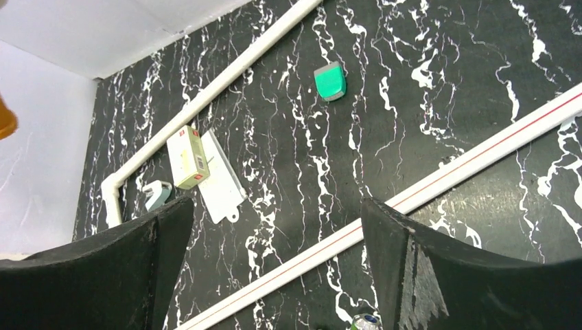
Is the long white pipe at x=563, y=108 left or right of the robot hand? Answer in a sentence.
To grasp the long white pipe at x=563, y=108, the jaws have to slide right.
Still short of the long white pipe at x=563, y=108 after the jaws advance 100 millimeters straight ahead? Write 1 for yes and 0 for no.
1
